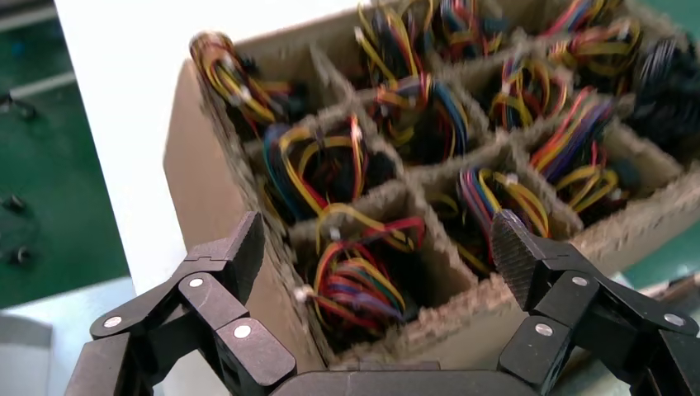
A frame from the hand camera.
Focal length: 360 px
Q1. What's the distance to the point at (312, 247) from the camera position? Round it.
A1. about 9 inches

Q2. Need depth of the point at (529, 334) from the camera. Round it.
A2. about 3 inches

Q3. Give the depth of the point at (337, 229) relative to the camera. Round it.
A3. about 9 inches

Q4. How far are the point at (14, 120) and the point at (647, 102) from each other? Round it.
A4. about 88 inches

Q5. how far away is the point at (81, 40) from the camera in this shot
Round it.
A5. about 26 inches

Q6. Is the point at (647, 102) in front of the point at (69, 128), as seen from the camera?
A6. yep

